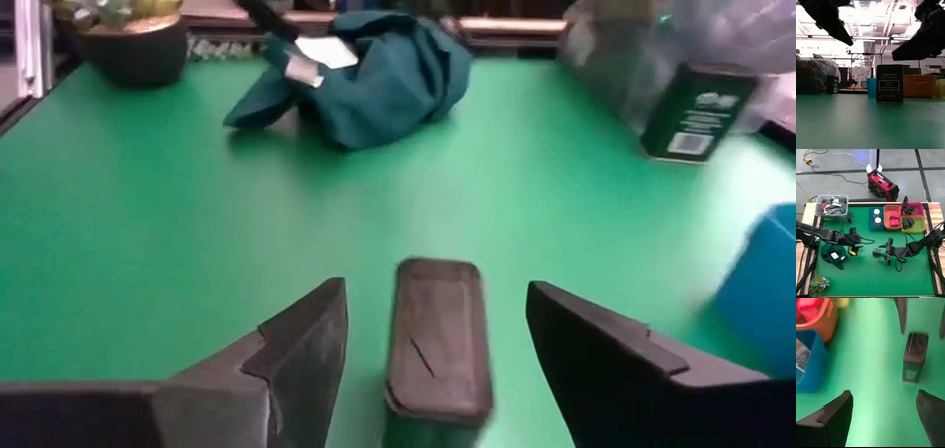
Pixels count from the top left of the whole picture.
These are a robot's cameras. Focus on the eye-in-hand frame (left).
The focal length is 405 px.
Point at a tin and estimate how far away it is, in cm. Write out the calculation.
Pixel: (434, 336)
Edge pixels: (388, 352), (489, 354)
Apparent span = √((489 - 388)² + (354 - 352)²) = 101 px
True span ≈ 3.0 cm
Distance from the camera = focal length · true span / apparent span = 405 · 3.0 / 101 = 12.0 cm
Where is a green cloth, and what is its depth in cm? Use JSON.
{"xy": [361, 63], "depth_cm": 37.6}
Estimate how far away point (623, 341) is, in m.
0.068
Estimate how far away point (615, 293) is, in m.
0.252
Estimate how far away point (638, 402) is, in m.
0.062
